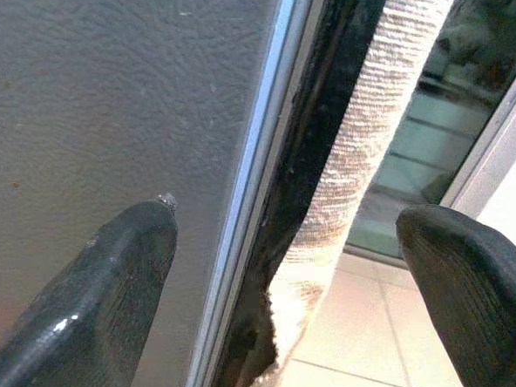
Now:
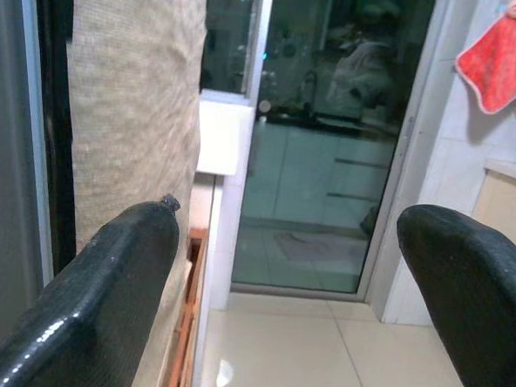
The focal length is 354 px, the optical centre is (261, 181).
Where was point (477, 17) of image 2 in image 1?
out of view
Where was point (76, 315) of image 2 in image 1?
on the gripper
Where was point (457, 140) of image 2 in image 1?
out of view
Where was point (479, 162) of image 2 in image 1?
out of view
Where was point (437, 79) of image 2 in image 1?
out of view
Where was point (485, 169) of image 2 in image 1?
out of view
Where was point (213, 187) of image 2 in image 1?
hidden
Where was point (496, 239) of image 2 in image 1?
on the gripper
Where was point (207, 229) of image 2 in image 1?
hidden
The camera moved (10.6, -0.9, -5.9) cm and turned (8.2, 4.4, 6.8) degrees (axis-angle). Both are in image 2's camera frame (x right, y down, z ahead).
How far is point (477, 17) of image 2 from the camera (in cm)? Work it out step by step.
Match in image 1: out of view, so can't triangulate
Depth ≈ 97.1 cm
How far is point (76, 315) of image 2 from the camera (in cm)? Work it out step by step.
Match in image 1: it moves with the camera, so can't triangulate
Depth ≈ 5.6 cm
